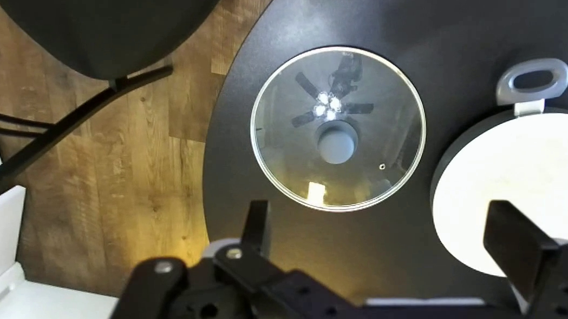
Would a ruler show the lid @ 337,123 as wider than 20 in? No
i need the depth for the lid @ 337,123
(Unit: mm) Roughly 576 mm from the viewpoint.
